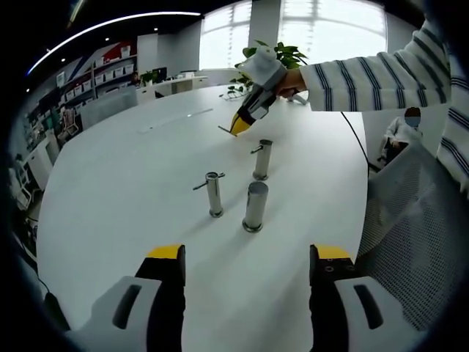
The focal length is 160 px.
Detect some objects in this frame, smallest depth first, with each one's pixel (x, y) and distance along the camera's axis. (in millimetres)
silver metal cylinder: [258, 191], 144 mm
silver metal cylinder: [212, 177], 162 mm
silver metal cylinder: [260, 172], 249 mm
white desk: [160, 171], 256 mm
green potted plant: [290, 56], 624 mm
white desk: [146, 94], 2042 mm
green potted plant: [147, 78], 2136 mm
black computer monitor: [161, 72], 2440 mm

